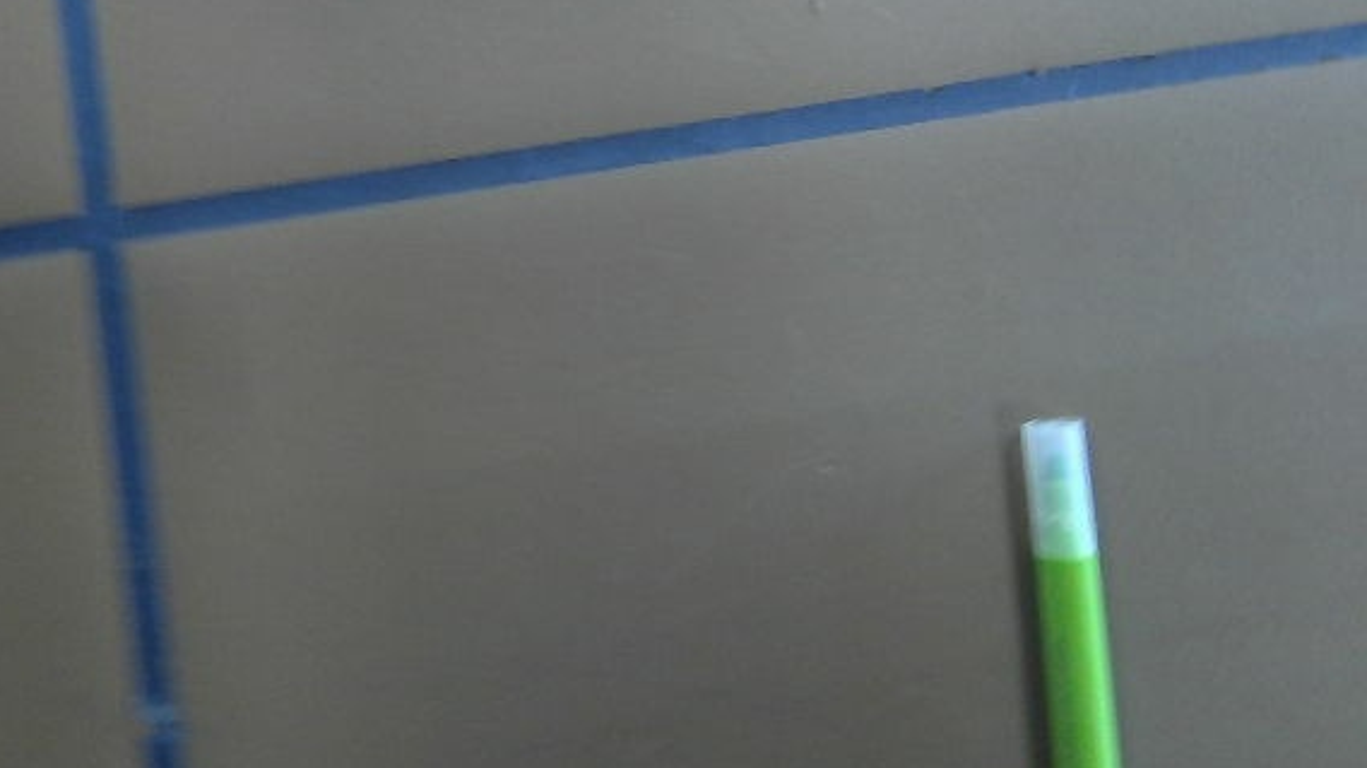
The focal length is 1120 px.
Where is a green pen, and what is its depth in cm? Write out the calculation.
Pixel: (1064, 540)
Opposite edges: (1043, 630), (1106, 624)
Apparent size = sqrt((1106 - 1043)**2 + (630 - 624)**2) = 63 px
Physical size ~ 1.7 cm
Depth = focal length * physical size / apparent size = 1120 * 1.7 / 63 = 30.2 cm
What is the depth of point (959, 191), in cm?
31.8
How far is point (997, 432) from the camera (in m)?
0.315
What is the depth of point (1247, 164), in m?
0.322
